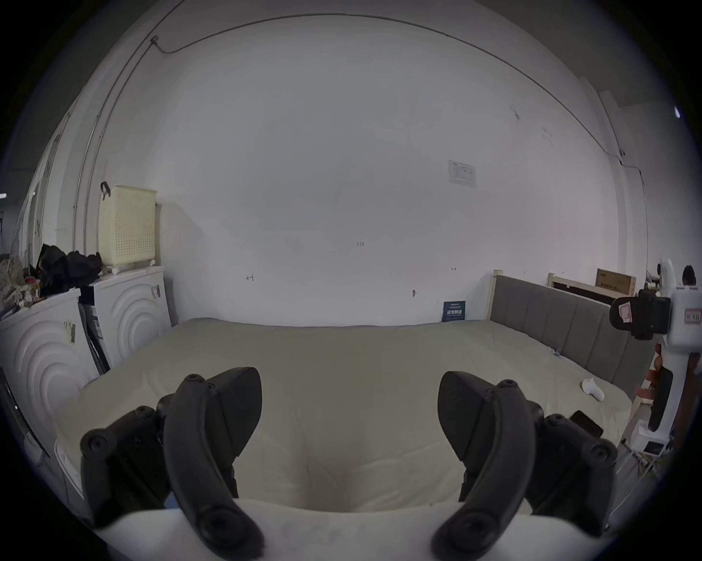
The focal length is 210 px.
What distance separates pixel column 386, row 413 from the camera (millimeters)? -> Somewhere near 504 millimeters.
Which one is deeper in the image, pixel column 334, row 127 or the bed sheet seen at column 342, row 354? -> My answer is pixel column 334, row 127.
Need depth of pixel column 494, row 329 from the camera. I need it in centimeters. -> 101.5 centimeters or so.
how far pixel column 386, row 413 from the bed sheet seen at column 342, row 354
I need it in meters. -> I'd say 0.383 meters.
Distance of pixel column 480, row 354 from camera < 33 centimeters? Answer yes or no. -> no
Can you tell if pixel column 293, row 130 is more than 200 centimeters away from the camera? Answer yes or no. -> no
